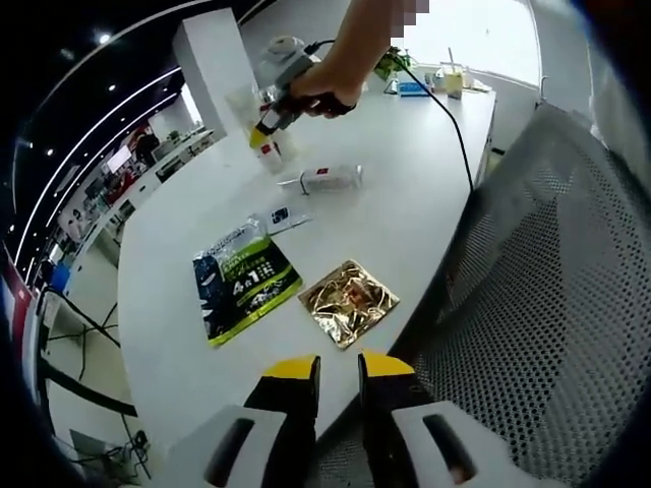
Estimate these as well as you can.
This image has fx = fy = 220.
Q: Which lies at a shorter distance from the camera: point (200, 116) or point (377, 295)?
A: point (377, 295)
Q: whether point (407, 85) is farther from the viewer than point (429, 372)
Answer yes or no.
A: Yes.
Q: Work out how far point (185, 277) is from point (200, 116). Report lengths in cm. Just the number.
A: 321.9
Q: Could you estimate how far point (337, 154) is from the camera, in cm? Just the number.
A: 36.8
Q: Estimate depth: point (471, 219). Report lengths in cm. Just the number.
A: 20.3
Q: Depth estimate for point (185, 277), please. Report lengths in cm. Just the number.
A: 24.3
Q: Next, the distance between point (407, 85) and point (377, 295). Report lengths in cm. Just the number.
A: 94.8
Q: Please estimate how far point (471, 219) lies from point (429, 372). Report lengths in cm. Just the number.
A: 16.8
